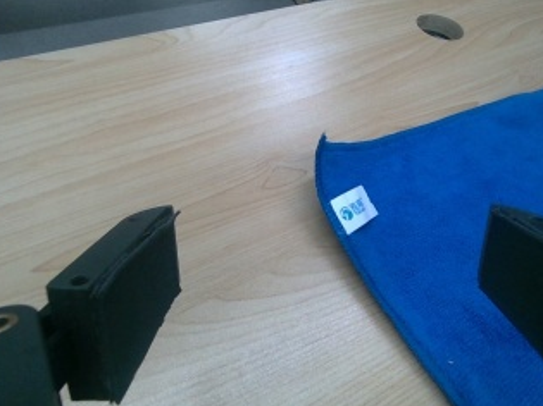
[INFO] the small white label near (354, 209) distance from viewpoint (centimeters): 20.7
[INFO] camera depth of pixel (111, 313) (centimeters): 6.7
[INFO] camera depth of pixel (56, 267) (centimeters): 18.8
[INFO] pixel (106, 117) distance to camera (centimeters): 25.3
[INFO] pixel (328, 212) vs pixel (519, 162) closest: pixel (328, 212)
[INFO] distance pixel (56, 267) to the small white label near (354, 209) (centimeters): 15.7
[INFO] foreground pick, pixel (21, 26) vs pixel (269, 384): pixel (269, 384)
